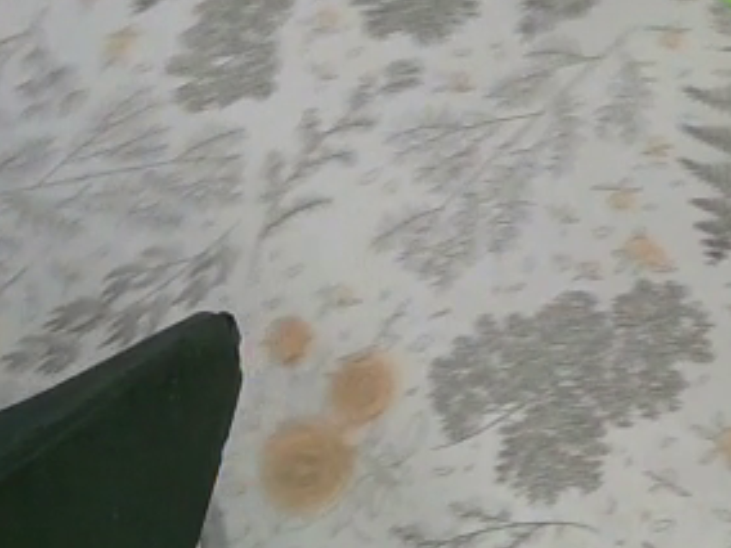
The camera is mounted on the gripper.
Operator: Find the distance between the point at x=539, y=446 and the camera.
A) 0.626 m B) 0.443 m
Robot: B
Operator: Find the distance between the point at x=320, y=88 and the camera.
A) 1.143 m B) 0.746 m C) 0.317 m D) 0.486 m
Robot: D
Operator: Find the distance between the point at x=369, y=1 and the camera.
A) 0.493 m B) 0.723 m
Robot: A
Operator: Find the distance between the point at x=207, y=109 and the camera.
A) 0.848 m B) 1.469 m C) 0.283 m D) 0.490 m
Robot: D
